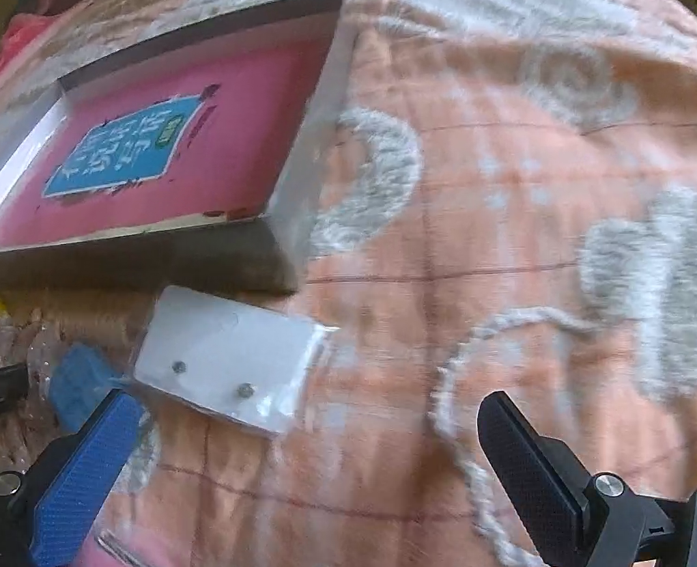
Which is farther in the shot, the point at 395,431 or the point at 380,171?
the point at 380,171

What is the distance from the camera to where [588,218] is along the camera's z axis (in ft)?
0.495

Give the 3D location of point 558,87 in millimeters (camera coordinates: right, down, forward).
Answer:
(122, -109, 197)

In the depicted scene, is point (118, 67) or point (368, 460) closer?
point (368, 460)

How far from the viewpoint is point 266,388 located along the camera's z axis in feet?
0.442

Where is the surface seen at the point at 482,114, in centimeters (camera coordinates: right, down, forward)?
(6.8, -8.4, 19.1)

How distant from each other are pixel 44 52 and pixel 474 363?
89.3 centimetres

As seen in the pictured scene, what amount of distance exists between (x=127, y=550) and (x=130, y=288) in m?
0.114

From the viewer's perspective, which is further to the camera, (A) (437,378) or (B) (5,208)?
(B) (5,208)

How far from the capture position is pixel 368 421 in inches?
5.11

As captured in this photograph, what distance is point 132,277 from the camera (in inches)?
6.36

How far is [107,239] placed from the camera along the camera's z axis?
13.7cm

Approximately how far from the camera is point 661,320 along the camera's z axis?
125 mm

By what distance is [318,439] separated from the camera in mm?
129

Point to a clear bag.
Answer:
(237, 369)

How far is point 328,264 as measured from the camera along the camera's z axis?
16.3cm

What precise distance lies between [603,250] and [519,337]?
0.053 meters

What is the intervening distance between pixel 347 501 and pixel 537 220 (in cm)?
12.4
